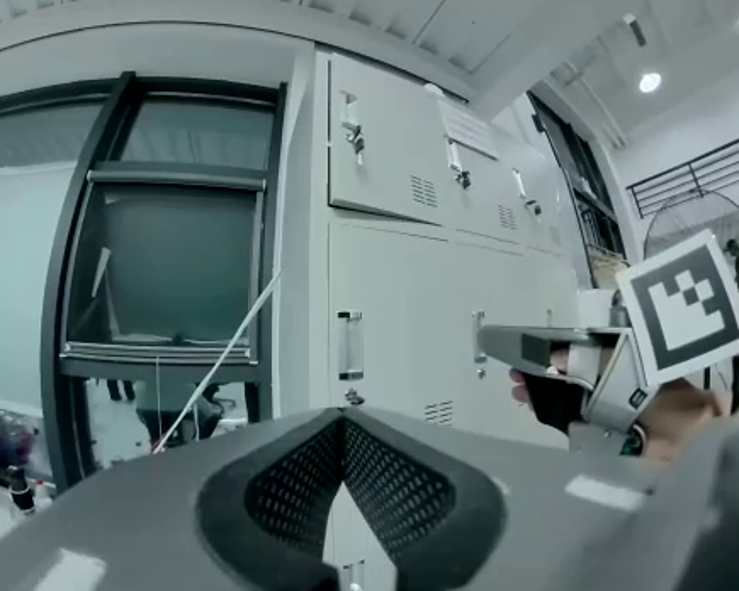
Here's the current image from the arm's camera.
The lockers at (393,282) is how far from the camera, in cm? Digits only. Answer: 44.8
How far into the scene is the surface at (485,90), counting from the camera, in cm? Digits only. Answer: 138.1
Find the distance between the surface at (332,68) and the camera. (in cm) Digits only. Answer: 46.7
